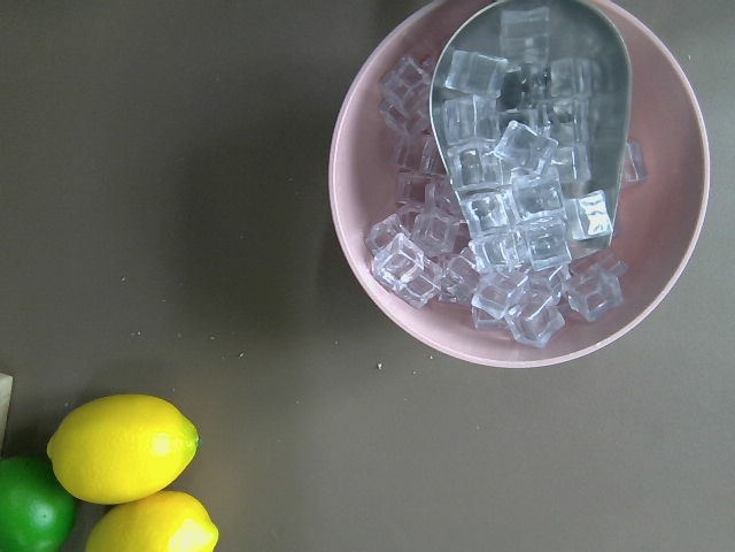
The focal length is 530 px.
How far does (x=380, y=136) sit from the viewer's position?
13.15 inches

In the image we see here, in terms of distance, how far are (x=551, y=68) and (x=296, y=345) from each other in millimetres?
238

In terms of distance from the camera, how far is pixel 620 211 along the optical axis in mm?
336

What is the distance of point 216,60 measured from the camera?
1.196ft

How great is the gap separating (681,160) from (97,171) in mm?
369

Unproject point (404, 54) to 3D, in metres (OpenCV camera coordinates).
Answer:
(0.020, -0.122, 0.296)

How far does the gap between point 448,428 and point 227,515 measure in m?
0.17

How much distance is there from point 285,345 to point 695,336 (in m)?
0.29

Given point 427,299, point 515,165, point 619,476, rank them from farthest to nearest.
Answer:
point 619,476 > point 427,299 > point 515,165

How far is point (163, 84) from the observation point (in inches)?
14.38

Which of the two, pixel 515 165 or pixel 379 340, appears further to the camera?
pixel 379 340

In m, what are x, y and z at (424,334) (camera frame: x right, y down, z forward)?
(0.030, 0.032, 0.283)

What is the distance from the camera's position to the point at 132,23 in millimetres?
362

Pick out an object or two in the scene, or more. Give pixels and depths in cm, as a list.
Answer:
- pink bowl [364, 227]: 32.4 cm
- lemons [121, 446]: 32.2 cm

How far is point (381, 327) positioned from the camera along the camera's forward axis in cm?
37.8

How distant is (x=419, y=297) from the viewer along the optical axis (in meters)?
0.32

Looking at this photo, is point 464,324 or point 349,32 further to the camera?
point 349,32

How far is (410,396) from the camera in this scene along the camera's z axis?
0.38 metres
